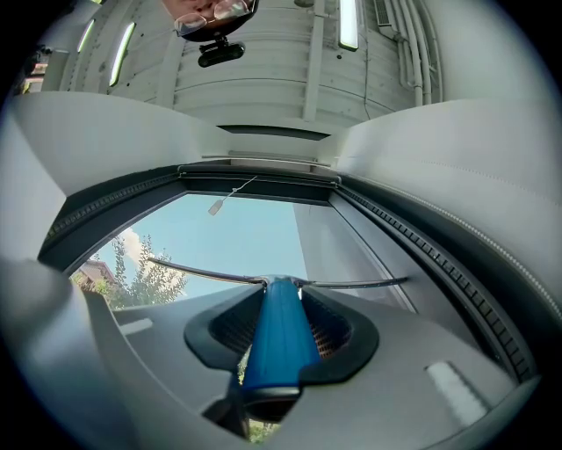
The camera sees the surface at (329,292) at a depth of 8.4 cm.
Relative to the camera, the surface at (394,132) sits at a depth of 25.9 cm.
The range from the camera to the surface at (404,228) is 19.0 cm.
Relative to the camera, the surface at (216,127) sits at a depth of 73.3 cm.
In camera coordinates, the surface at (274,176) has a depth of 48.3 cm.
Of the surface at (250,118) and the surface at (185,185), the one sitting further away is the surface at (250,118).
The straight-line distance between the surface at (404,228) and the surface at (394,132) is 27.9 cm.
